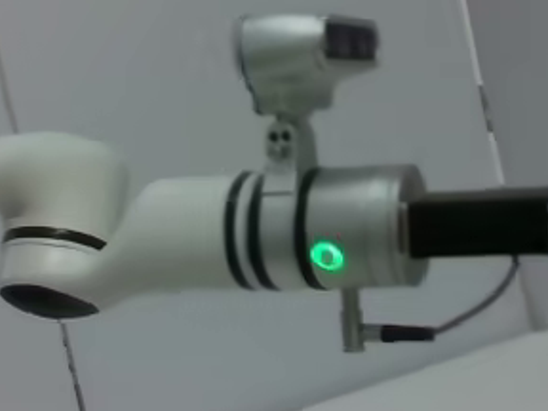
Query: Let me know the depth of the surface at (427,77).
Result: approx. 99.8 cm
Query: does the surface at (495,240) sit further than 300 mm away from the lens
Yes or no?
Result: yes
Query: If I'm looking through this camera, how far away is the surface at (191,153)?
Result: approx. 92.6 cm
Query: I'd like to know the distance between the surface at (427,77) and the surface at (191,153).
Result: approx. 22.4 cm
